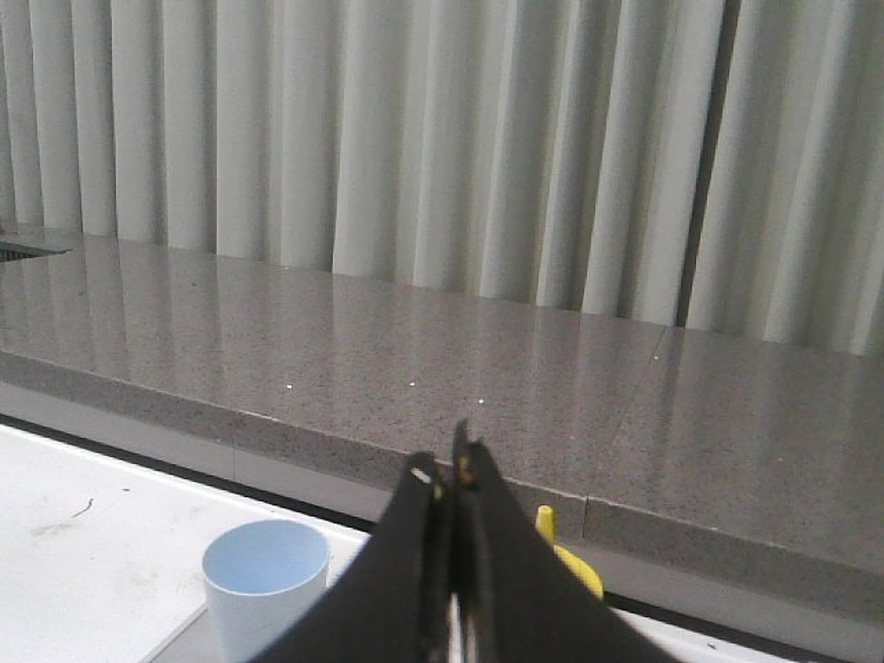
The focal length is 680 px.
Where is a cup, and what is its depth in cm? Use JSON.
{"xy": [265, 567], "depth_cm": 43.7}
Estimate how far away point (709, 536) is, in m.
0.520
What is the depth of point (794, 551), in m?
0.499
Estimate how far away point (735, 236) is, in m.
1.048
